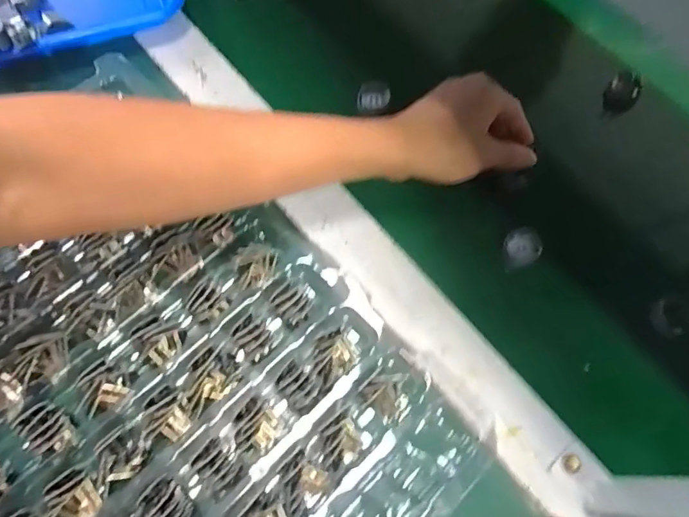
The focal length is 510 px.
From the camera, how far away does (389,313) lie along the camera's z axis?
0.370 metres

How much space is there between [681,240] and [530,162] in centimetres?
56.9

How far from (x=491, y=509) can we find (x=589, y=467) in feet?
0.229

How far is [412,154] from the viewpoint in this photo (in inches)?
13.60

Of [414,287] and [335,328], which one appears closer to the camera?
[335,328]

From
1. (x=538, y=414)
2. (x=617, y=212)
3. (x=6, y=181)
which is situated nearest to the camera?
(x=6, y=181)

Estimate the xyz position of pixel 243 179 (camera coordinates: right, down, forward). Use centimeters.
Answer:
(-6.3, -4.9, 31.7)

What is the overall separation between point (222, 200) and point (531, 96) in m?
0.741

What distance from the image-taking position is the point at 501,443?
1.101 feet

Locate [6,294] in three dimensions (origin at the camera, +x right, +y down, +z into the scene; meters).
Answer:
(-0.222, 0.023, 0.332)

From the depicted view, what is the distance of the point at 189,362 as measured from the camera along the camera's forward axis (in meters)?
0.324

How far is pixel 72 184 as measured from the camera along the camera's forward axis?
0.880 ft

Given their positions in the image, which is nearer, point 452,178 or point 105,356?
point 105,356

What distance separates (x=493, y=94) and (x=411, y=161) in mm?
88

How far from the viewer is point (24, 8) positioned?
17.29 inches

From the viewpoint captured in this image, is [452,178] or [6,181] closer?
[6,181]

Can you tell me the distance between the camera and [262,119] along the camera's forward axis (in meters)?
0.315

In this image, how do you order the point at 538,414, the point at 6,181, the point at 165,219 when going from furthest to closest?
the point at 538,414, the point at 165,219, the point at 6,181

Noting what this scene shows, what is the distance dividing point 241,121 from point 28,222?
0.129 meters

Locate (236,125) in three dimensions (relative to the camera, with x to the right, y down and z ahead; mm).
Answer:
(-66, -81, 308)

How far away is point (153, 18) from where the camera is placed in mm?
435

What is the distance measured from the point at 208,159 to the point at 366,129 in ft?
0.334

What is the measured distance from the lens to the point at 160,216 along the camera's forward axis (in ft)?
1.011
